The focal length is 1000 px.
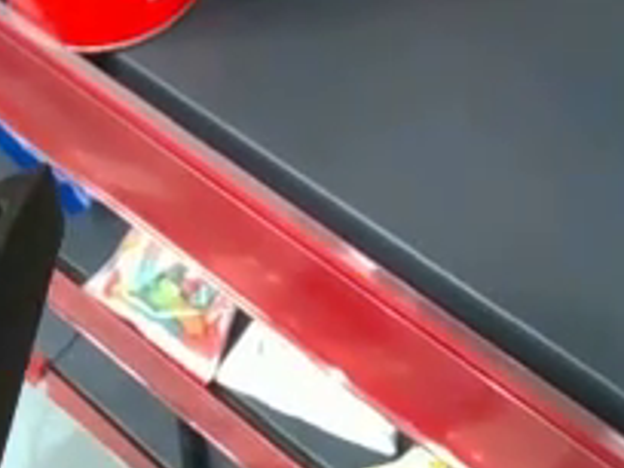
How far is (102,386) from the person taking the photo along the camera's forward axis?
1.180 meters

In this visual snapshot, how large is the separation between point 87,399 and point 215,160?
0.951m

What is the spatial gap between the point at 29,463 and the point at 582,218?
42.73 inches

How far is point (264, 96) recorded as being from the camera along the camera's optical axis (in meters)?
0.290

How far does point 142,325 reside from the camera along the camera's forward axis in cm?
72.6

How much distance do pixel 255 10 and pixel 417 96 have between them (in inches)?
2.44

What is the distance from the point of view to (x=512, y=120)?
27.2 centimetres

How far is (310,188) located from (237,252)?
0.111 ft

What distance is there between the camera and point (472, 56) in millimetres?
287

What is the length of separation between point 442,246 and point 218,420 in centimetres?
49.2

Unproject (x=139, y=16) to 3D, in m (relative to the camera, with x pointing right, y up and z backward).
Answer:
(-0.051, 0.064, -0.301)

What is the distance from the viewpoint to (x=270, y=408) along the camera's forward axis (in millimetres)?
682

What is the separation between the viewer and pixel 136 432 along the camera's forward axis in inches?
45.06

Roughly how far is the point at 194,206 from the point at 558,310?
0.367 feet

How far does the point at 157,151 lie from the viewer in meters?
0.296

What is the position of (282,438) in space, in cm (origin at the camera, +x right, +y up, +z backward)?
(-2.0, -13.8, -67.7)

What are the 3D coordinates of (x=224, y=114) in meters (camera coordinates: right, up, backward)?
(-0.025, 0.034, -0.287)

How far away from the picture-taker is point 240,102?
290mm
